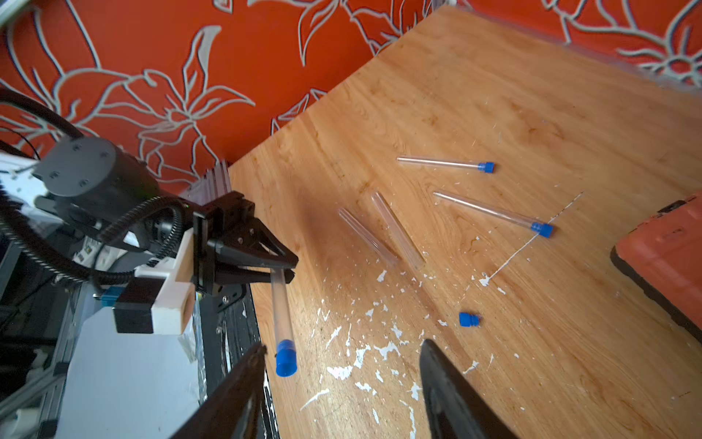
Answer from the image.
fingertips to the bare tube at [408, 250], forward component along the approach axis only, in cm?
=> Still 26.1 centimetres.
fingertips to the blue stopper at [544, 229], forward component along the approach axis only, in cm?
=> Still 21.6 centimetres.
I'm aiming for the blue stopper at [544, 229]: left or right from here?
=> The blue stopper at [544, 229]? right.
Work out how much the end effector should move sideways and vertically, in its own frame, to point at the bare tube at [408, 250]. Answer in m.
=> To center the bare tube at [408, 250] on the tool axis, the gripper moves 0.099 metres right and 0.133 metres down.
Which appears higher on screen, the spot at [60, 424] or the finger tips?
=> In the shot, the finger tips appear higher than the spot at [60, 424].
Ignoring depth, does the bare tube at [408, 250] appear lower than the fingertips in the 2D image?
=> No.
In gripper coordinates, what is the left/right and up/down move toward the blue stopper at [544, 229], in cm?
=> The gripper should go 25.9 centimetres right and 7.1 centimetres down.
